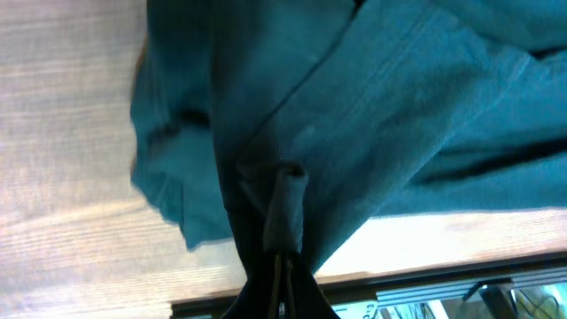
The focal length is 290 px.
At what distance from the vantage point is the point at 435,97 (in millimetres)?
162

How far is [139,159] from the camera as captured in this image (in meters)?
0.181

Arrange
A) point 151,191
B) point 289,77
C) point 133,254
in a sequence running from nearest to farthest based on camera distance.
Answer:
point 289,77 < point 151,191 < point 133,254

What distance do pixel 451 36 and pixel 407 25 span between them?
0.083 feet

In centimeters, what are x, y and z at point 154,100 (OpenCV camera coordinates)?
(-6.8, -3.1, 15.1)

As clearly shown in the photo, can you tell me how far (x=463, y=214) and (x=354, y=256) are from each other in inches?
4.59

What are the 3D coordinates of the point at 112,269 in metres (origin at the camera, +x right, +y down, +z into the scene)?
(-0.172, 0.110, 0.287)

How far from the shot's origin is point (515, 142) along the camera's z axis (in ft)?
0.672

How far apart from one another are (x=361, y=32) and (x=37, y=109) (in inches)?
6.88

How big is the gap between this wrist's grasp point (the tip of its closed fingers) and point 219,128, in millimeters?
88

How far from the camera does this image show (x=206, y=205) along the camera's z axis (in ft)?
0.668

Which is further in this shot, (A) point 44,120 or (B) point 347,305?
(B) point 347,305

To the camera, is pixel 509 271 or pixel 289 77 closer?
pixel 289 77

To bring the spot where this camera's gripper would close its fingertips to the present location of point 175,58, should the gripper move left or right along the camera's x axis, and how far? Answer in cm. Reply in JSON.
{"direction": "left", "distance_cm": 5.0}

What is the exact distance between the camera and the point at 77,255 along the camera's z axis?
26.2 centimetres

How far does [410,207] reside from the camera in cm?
23.9

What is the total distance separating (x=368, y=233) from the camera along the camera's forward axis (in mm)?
283

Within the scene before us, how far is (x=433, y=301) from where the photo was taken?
0.377m

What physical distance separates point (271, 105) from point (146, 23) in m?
0.070

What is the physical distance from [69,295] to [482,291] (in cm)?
49.6

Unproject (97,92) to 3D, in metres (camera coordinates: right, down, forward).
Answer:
(-0.099, -0.036, 0.150)

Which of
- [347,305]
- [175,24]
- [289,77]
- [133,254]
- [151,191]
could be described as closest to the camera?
[175,24]

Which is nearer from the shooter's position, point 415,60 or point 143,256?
point 415,60

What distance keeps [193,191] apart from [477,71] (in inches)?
7.27

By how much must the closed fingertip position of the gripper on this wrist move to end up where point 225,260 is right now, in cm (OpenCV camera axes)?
(-6.0, 7.0, 20.0)

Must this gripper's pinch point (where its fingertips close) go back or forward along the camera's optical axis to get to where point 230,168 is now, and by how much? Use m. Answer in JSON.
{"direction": "forward", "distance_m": 0.067}

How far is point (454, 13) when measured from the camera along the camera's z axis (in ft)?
0.453
